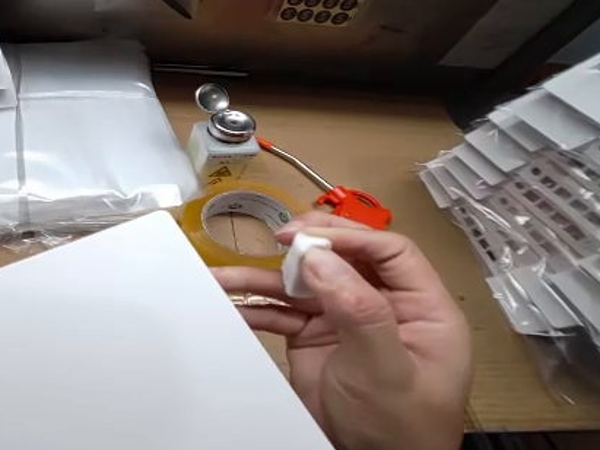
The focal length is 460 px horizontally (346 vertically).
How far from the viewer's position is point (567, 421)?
0.446 m

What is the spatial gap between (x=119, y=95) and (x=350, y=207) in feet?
0.912

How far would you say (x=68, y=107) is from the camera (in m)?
0.396

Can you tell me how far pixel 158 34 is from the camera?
1.644 feet

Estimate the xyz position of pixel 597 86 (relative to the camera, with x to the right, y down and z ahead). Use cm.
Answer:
(19.7, -13.1, 38.2)

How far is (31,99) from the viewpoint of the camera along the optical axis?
388mm

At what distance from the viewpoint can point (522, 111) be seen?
1.400 feet

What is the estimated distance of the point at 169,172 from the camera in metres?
0.399

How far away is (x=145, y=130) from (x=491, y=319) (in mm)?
383

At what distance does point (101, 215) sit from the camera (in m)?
0.359

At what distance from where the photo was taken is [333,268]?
18.4cm

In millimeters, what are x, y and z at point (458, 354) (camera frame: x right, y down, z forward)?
(52, 60, 202)

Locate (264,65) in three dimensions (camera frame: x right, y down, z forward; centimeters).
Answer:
(-4.4, -27.9, 59.3)

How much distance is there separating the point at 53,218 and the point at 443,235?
38.7cm

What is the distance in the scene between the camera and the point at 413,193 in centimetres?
56.1
